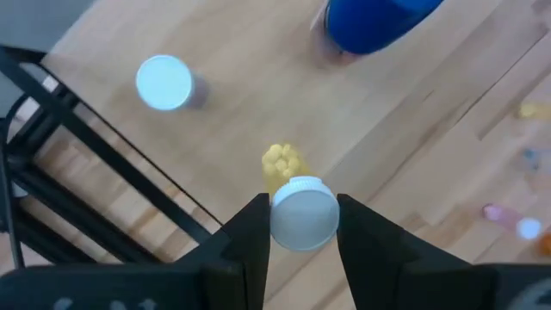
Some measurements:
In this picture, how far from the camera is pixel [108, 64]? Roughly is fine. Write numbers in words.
nineteen centimetres
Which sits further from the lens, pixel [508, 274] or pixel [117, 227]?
pixel [117, 227]
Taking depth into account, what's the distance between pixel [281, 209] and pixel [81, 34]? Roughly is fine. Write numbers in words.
nineteen centimetres
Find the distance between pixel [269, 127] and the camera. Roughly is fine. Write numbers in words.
twenty centimetres
